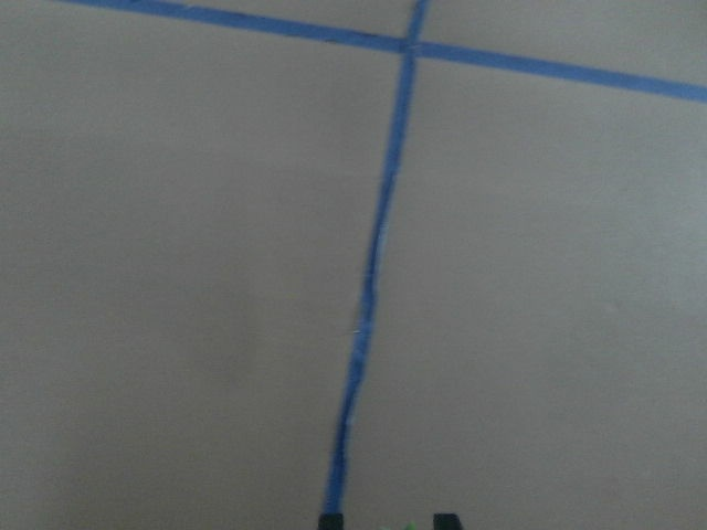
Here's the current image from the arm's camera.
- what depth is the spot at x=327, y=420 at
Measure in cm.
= 28.2
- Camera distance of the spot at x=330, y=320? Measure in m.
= 0.288
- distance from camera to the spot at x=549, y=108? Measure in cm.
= 30.8
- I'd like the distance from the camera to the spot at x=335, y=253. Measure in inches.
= 11.5
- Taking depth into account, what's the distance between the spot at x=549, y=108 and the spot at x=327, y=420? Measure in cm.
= 22.4
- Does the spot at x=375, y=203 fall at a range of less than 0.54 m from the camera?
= yes
